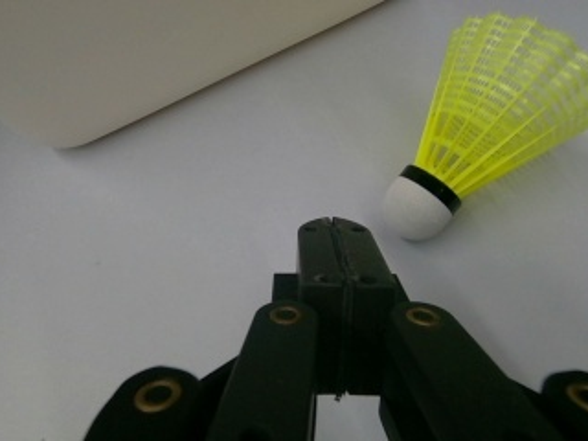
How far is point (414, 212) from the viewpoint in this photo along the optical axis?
0.154 m

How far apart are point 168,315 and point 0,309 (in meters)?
0.085

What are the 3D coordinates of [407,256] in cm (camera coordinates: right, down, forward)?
(4.7, 1.5, 16.7)

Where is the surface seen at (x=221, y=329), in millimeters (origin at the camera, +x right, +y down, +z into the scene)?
(-30, 45, 165)

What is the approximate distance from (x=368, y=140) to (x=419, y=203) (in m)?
0.054

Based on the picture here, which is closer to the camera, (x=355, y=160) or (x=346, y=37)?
(x=355, y=160)

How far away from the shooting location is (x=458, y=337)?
0.061 m

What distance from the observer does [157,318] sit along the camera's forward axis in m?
0.171

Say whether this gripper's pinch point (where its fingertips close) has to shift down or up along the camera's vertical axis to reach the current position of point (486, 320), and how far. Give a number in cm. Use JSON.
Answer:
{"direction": "down", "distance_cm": 3.1}

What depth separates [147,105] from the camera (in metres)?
0.203

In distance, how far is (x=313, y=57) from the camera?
223 millimetres

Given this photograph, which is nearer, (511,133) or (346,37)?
(511,133)

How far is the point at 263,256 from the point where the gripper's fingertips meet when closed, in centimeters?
6.8

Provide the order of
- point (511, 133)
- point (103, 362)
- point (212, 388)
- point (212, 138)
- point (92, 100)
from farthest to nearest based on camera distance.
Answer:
point (212, 138)
point (92, 100)
point (103, 362)
point (511, 133)
point (212, 388)

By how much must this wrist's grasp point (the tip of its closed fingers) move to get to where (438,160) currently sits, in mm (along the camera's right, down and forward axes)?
(47, -29, 39)

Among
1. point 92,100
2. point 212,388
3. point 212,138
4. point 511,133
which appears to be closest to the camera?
point 212,388

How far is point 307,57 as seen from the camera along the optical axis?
0.223 meters

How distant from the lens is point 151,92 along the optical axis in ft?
0.646

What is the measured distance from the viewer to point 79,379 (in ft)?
0.541

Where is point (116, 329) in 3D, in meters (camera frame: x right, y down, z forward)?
(-0.077, 0.047, 0.172)

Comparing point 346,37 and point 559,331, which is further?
point 346,37

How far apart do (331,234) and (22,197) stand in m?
0.194

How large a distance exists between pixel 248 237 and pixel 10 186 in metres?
0.142

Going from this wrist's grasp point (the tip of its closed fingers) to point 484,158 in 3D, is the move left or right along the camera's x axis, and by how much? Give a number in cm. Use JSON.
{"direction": "right", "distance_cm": 6.1}

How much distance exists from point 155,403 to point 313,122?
0.170 m

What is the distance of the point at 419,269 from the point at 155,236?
0.121 m

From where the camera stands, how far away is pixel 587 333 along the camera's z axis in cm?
14.5
